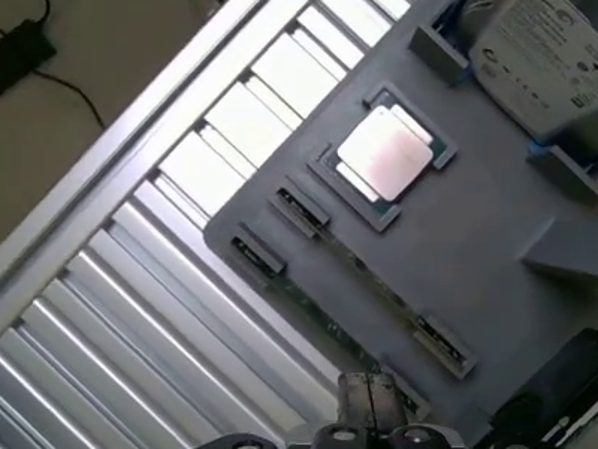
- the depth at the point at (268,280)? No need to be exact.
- 31 centimetres.
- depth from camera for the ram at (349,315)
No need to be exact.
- 34 centimetres.
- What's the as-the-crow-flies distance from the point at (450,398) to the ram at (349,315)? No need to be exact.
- 7 centimetres.
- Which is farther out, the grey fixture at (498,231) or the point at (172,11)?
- The point at (172,11).
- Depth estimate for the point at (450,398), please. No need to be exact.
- 33 centimetres.
